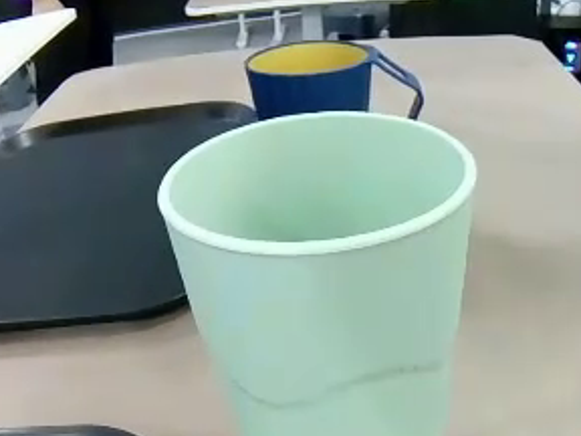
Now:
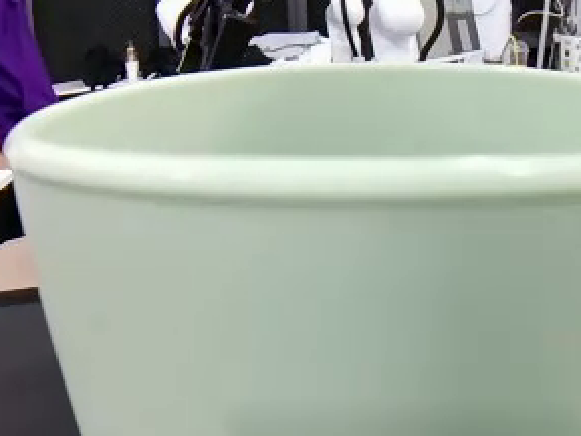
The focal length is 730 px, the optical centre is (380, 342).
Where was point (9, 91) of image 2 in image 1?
out of view
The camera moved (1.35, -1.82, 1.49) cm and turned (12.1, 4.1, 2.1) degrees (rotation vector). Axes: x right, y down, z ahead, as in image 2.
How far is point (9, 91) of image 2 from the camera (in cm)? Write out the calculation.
Match in image 1: out of view, so can't triangulate
Estimated depth ≈ 179.5 cm
